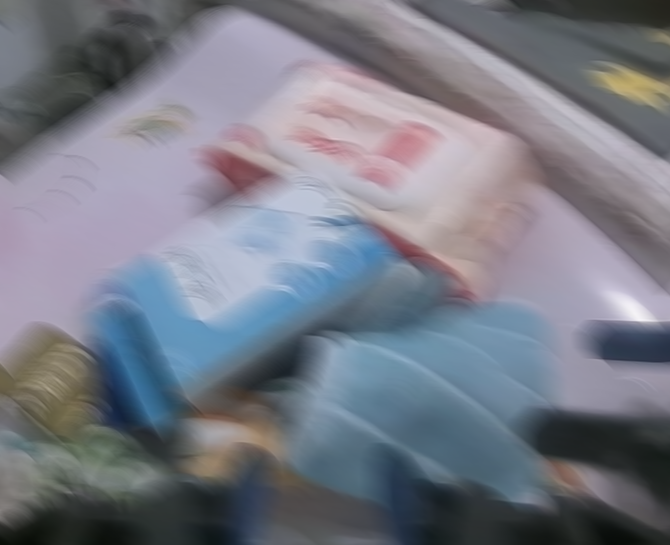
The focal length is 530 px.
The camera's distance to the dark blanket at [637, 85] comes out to 40.2 cm.
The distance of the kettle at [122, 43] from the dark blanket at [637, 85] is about 125.8 cm.
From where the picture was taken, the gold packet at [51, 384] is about 26.1 cm away.
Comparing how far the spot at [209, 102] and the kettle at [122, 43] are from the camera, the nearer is the spot at [209, 102].
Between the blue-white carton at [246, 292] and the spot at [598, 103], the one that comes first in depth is the blue-white carton at [246, 292].
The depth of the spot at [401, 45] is 40.3 cm.
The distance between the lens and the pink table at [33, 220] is 38.8 cm.
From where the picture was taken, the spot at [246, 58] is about 47.4 cm away.
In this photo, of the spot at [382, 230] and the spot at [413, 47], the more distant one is the spot at [413, 47].
